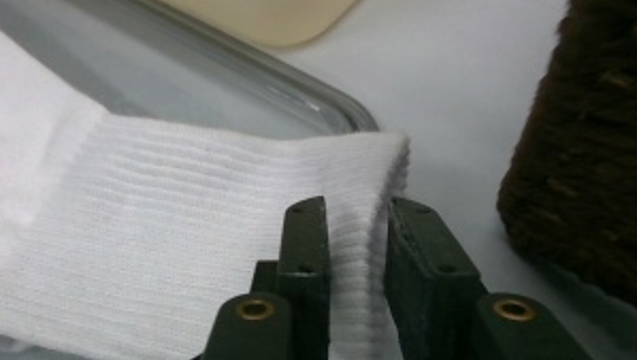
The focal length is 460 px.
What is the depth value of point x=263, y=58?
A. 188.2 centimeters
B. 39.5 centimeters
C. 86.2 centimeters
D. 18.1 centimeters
D
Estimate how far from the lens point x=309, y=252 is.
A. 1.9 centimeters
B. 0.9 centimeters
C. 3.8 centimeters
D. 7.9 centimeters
D
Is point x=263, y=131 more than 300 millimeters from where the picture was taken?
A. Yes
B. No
B
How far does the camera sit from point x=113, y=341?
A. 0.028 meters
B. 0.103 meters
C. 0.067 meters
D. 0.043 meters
B
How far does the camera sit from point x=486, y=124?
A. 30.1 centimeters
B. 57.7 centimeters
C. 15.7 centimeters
C
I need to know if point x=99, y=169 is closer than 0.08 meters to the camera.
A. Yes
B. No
B
